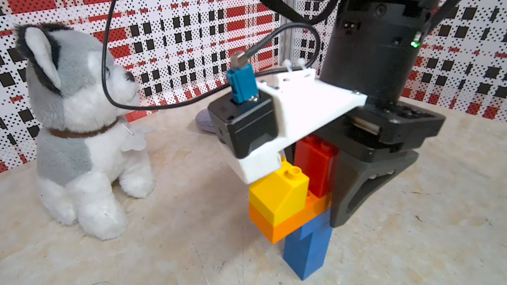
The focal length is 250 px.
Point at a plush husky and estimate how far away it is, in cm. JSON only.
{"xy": [90, 151], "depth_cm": 29.6}
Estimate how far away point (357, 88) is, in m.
0.17
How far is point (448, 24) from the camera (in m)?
0.56
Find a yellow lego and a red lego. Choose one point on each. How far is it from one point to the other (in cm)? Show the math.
Yellow lego: pixel (278, 192), depth ≈ 17.7 cm
Red lego: pixel (315, 154), depth ≈ 19.1 cm
Offset across the image ≈ 4.1 cm
Depth offset = 19.1 - 17.7 = 1.4 cm
Distance = √(offset across the image² + depth offset²) = √(4.1² + 1.4²) = 4.3 cm
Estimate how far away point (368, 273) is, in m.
0.27
